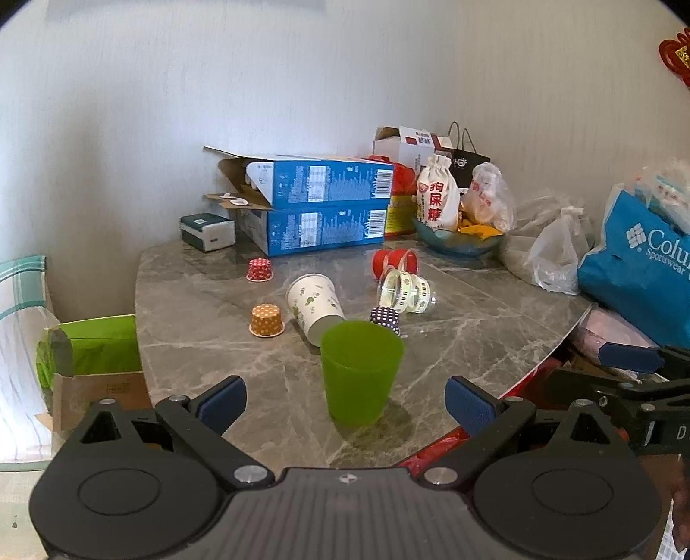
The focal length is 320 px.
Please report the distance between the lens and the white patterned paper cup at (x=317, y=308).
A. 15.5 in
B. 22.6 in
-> A.
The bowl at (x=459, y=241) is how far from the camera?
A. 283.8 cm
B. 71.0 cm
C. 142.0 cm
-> B.
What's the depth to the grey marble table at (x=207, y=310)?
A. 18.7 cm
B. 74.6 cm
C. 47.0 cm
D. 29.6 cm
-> C.
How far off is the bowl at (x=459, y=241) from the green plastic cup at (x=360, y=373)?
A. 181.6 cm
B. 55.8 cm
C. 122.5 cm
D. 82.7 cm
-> B.
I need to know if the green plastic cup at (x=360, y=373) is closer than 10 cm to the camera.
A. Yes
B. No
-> B.
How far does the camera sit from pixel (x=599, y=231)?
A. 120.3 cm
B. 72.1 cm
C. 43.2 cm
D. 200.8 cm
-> B.
